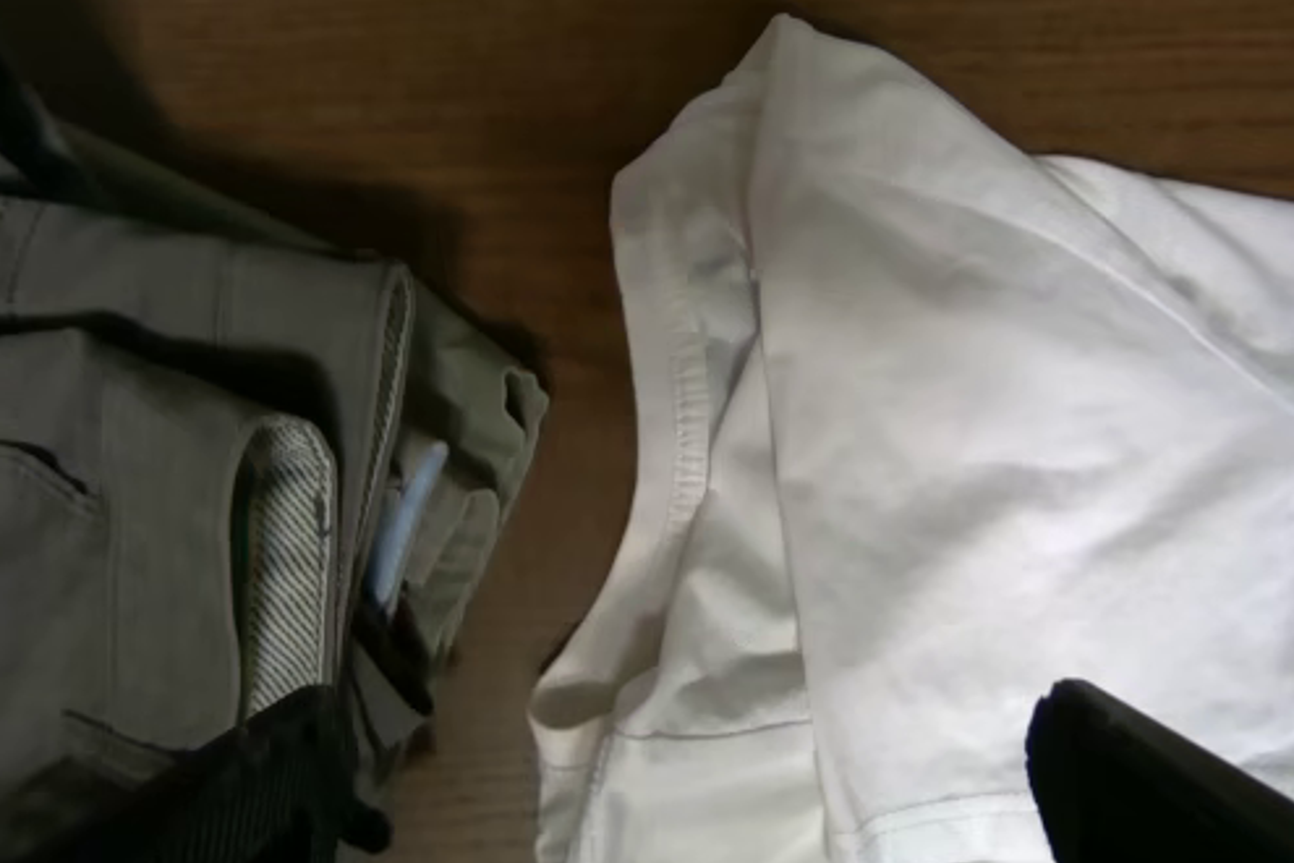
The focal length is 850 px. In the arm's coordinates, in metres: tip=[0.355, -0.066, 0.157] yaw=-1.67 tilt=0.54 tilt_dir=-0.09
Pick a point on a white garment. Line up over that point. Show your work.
White garment: at (1080, 411)
Where the gripper would land: (692, 585)
Offset right in the image: about 0.113 m
Offset up in the image: about 0.052 m
Image right, in the arm's axes = (cos(yaw), sin(yaw)) = (cos(-1.67), sin(-1.67)) = (-0.099, -0.995)
Image up, in the arm's axes = (-sin(yaw), cos(yaw)) = (0.995, -0.099)
Move = offset right * image right + offset up * image up = 0.113 * (-0.099, -0.995) + 0.052 * (0.995, -0.099) = (0.041, -0.118) m
Goal = tip + move = (0.355, -0.066) + (0.041, -0.118) = (0.396, -0.184) m
Length of the move = sqrt(0.041^2 + (-0.118)^2) = 0.125 m
Lined up to begin with (within 0.02 m)? 0.125 >= 0.02, so no
